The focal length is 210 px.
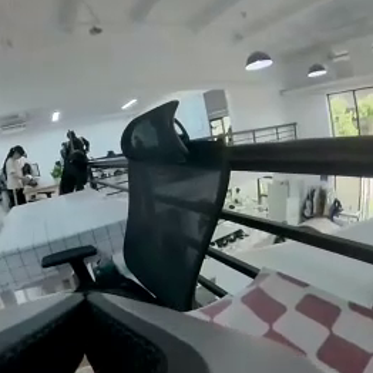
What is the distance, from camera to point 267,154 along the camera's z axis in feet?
1.935

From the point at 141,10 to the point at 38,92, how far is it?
248.2 centimetres

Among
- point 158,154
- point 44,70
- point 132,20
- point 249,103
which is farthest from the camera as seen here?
point 249,103

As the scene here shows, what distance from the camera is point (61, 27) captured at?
2896mm

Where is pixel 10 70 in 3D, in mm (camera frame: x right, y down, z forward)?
(-2837, -2165, 2627)

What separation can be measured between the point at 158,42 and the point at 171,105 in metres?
4.667

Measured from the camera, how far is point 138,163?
832 millimetres

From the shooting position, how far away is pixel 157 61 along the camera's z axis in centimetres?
432.5

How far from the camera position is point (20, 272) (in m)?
0.692

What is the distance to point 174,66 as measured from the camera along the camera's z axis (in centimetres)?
457.6

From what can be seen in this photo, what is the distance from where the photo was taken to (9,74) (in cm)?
262.5

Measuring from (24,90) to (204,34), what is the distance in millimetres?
4224

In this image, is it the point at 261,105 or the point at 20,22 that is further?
the point at 261,105

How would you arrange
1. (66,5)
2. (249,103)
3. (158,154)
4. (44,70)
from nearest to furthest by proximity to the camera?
(158,154) → (66,5) → (44,70) → (249,103)

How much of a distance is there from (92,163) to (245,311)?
200.1 cm

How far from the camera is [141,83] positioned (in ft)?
13.683

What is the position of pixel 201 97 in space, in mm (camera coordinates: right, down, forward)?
(515, -2440, 6100)

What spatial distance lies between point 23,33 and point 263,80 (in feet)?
19.283

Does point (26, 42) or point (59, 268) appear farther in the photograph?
point (26, 42)

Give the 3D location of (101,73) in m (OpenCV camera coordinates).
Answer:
(-1.451, -2.213, 3.658)

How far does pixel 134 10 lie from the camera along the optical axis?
133.44 inches

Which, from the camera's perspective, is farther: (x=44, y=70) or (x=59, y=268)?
(x=44, y=70)

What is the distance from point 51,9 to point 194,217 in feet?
12.787
